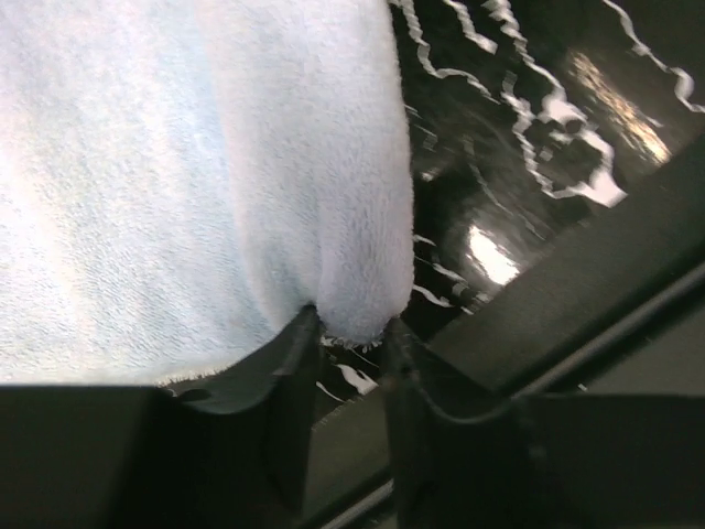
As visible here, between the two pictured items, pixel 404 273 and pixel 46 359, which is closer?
pixel 404 273

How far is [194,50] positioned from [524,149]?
11.3 centimetres

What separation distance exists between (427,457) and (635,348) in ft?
0.382

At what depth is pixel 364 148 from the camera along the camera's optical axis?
5.18 inches

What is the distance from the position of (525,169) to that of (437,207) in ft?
0.101

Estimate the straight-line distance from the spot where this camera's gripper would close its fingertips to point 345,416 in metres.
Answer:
0.038

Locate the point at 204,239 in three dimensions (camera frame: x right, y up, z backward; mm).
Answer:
(-52, 10, -149)

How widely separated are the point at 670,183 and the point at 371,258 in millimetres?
98

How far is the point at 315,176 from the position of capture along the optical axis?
5.36 inches

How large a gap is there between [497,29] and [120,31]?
0.123 m

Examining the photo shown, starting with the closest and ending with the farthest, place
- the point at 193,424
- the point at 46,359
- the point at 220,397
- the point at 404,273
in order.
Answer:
the point at 193,424, the point at 220,397, the point at 404,273, the point at 46,359

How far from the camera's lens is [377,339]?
144mm

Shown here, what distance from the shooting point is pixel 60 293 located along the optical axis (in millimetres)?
155

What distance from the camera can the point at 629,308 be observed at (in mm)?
142

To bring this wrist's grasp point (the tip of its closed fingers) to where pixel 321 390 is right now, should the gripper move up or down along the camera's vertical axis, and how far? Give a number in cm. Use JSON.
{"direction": "down", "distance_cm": 2.6}

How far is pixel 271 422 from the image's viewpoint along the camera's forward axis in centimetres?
6.1

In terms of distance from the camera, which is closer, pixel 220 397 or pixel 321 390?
pixel 220 397

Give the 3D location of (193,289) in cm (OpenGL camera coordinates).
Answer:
(-5.7, -0.7, -15.1)

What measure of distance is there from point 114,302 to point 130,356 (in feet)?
0.067

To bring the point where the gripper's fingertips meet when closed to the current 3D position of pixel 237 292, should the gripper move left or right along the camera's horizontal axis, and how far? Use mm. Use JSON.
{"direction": "left", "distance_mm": 39}

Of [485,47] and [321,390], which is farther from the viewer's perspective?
[321,390]

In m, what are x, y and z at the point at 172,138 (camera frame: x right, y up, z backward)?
(-0.061, 0.044, -0.144)

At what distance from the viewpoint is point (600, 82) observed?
134 mm

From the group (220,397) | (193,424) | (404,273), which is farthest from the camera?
(404,273)

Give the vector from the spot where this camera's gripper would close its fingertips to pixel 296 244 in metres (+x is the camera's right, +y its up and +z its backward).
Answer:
(-0.017, 0.027, 0.008)

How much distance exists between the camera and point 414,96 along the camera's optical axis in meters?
0.143

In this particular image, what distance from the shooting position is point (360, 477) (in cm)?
16.4
